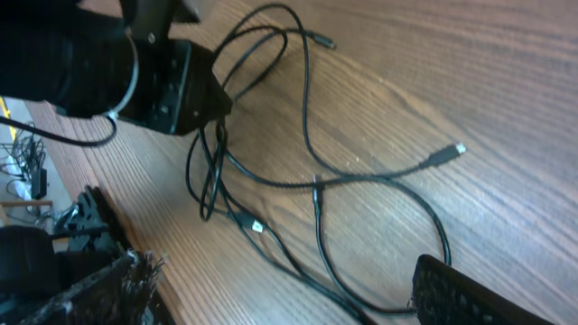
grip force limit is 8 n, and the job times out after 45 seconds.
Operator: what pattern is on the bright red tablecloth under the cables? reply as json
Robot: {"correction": "there's no red tablecloth, the cables are on a bare brown wooden surface", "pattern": "wood grain"}
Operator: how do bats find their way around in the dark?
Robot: many bats use echolocation, making high-pitched sounds and listening for the echoes.
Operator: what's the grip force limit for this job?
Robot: 8 n
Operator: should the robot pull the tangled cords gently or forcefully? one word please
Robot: gently
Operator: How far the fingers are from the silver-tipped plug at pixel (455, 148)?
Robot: 0.235 meters.
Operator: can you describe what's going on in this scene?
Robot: several dark cables lie loosely looped and tangled across a wooden surface, with a few connector ends showing. black robotic gripper parts reach in from the left and the bottom right, and more cables are visible in the background at the far left.
